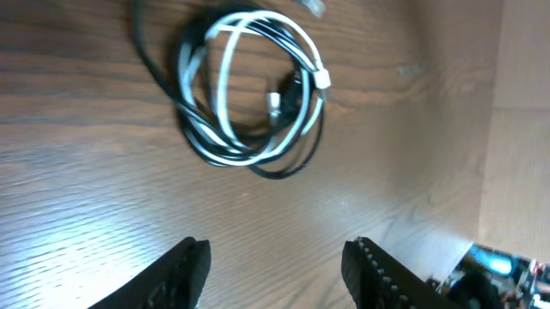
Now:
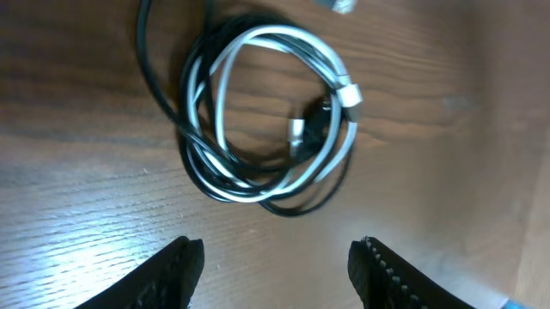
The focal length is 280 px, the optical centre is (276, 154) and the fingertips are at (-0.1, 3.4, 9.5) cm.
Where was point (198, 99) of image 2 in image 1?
[193, 82]
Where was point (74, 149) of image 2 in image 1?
[89, 132]
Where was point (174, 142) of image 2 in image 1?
[174, 121]
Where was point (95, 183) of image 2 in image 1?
[111, 160]
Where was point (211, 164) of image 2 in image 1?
[206, 136]
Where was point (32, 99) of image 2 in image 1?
[48, 91]
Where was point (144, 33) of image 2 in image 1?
[142, 27]
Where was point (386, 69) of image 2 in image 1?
[346, 45]
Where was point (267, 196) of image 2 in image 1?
[256, 160]
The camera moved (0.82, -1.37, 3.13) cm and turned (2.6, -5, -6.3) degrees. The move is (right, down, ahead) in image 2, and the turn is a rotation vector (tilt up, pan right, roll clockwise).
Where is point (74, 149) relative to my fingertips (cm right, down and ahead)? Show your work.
In image 1: (89, 132)
Lens distortion: small
Without the rotation = (89, 132) rotated by (-2.6, 5, 6.3) degrees = (126, 128)
Shift in x = 126 - 74 = 52 px
Pixels from centre = 126 - 276 = -150 px
Depth = (focal length * move right - pixels from centre * move ahead) / shift = (280 * 0.82 - (-150) * 3.13) / 52 = (229.6 - (-469.5)) / 52 = 699.1 / 52 = 13.4 cm
Right of the camera ~ -9.8 cm
Down from the camera ~ -0.2 cm
From the fingertips = (right, down, depth) - fingertips = (-9.8, -0.2, 13.4) - (-0.1, 3.4, 9.5) = (-9.7, -3.6, 3.9) cm
If I closed now, would that point be between the fingertips? no
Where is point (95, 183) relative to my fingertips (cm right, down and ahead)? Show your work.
In image 1: (111, 160)
Lens distortion: small
Without the rotation = (111, 160) rotated by (-2.6, 5, 6.3) degrees = (142, 156)
Shift in x = 142 - 95 = 47 px
Pixels from centre = 142 - 276 = -134 px
Depth = (focal length * move right - pixels from centre * move ahead) / shift = (280 * 0.82 - (-134) * 3.13) / 47 = (229.6 - (-419.42)) / 47 = 649.02 / 47 = 13.8 cm
Right of the camera = (x - centre x) * depth / focal length = (95 - 276) * 13.8 / 280 = -8.9 cm
Down from the camera = (y - centre y) * depth / focal length = (183 - 154) * 13.8 / 280 = 1.4 cm
From the fingertips = (right, down, depth) - fingertips = (-8.9, 1.4, 13.8) - (-0.1, 3.4, 9.5) = (-8.8, -2.0, 4.3) cm
If I closed now, would that point be between the fingertips? no
